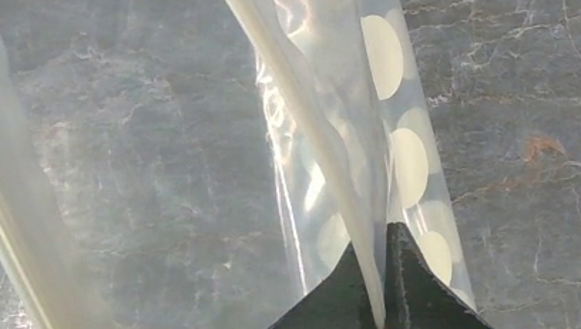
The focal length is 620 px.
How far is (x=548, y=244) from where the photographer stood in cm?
27.6

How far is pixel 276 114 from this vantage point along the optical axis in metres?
0.28

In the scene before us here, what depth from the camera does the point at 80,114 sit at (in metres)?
0.28

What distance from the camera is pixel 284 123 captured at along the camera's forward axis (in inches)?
10.86

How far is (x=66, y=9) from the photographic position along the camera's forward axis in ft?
0.90

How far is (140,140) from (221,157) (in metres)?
0.04

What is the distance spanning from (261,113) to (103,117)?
0.07 metres

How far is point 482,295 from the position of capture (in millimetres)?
277

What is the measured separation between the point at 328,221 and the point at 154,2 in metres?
0.12

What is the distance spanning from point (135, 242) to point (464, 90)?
0.16m

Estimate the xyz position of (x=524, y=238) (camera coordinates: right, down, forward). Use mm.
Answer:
(110, 35, 276)

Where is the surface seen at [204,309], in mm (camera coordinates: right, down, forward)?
(-36, 63, 277)

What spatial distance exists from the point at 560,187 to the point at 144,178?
18.9 centimetres

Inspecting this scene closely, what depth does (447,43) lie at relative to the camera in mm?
276

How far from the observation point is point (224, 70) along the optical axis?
0.905 ft

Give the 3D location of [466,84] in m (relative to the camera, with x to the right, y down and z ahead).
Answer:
(0.081, -0.037, 0.276)

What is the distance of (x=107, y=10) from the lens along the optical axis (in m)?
0.28

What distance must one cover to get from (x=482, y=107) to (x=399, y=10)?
0.06 metres
